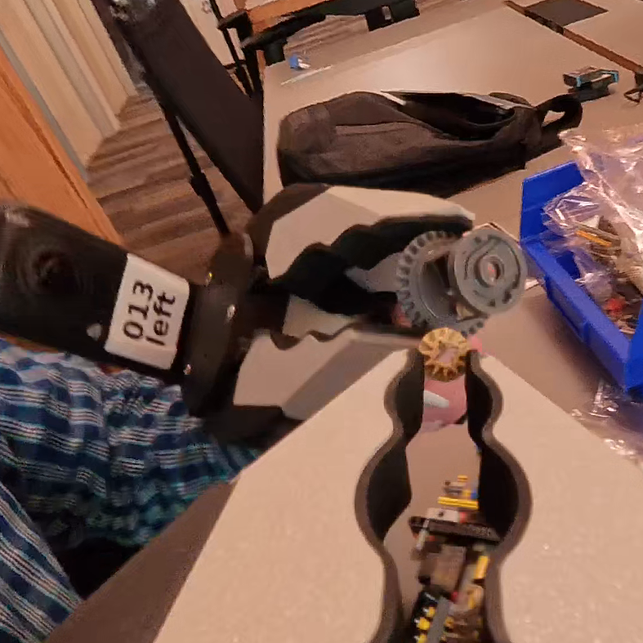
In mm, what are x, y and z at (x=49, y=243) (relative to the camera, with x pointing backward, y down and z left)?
(-258, -23, 89)

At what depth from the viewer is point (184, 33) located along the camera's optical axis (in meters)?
1.267

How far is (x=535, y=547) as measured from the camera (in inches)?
3.02

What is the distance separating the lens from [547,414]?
4.07 inches

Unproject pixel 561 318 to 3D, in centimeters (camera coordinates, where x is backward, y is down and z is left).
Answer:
(-54.9, -0.1, -21.3)

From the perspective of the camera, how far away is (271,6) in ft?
5.800

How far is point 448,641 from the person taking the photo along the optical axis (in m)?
0.323

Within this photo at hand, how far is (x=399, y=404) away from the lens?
0.116 metres

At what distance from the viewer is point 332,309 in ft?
0.844

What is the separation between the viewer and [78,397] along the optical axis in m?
0.436

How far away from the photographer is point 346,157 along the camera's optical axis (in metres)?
0.827
